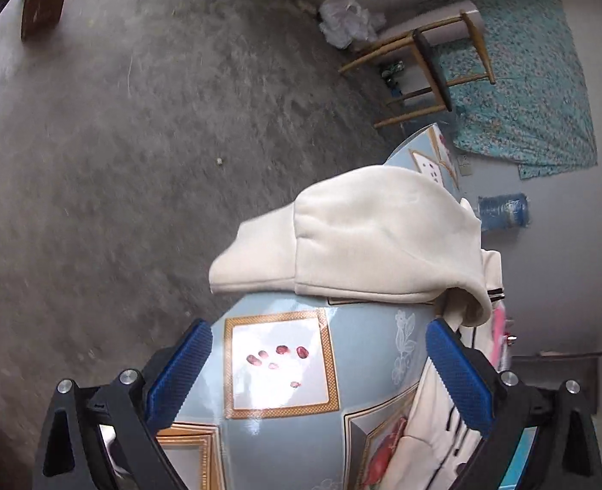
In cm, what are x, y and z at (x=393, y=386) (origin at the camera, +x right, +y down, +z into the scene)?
(7.1, 11.0, 17.5)

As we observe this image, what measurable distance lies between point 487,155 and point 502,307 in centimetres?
120.5

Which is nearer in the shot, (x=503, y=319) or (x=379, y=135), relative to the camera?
(x=503, y=319)

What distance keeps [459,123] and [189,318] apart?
1909mm

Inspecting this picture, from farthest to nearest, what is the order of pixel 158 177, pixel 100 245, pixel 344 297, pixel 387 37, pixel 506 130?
pixel 506 130 → pixel 387 37 → pixel 158 177 → pixel 100 245 → pixel 344 297

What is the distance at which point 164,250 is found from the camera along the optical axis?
1.658 ft

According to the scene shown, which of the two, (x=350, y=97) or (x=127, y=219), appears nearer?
(x=127, y=219)

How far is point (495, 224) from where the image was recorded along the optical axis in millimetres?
1538

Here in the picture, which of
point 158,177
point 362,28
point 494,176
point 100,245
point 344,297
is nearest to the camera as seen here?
point 344,297

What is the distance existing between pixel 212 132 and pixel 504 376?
0.701m

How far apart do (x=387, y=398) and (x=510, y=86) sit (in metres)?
1.966

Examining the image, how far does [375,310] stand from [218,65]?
773mm

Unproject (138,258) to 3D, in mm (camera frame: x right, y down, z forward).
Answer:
(-332, 25, 463)

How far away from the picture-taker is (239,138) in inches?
26.06

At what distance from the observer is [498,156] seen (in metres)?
1.391

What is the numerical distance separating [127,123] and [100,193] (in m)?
0.170

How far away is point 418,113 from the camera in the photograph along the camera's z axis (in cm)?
108.1

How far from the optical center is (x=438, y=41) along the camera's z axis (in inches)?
42.88

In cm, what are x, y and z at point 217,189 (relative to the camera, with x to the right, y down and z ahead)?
(-20.4, -13.5, 60.8)

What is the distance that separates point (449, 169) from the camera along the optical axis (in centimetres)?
40.5

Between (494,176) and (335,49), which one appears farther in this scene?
(494,176)

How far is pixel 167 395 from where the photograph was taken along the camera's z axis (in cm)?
6.9

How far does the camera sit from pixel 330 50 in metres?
1.029
